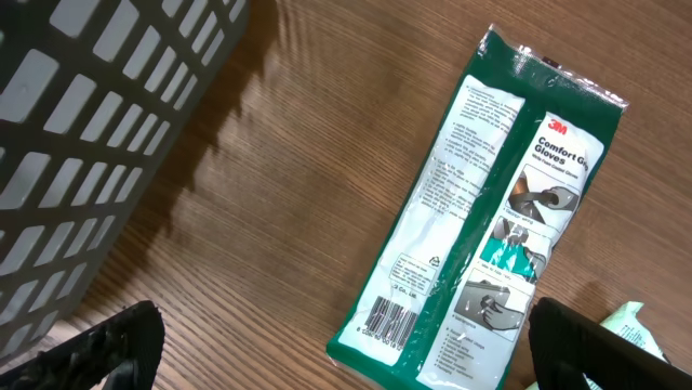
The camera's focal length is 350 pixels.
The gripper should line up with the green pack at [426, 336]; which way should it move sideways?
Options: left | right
right

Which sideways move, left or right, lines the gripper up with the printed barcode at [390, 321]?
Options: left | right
right

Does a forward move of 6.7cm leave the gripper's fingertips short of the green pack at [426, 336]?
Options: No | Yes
Yes

